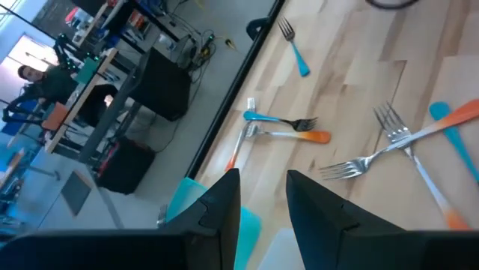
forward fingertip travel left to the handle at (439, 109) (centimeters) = 20.3
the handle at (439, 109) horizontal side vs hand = right
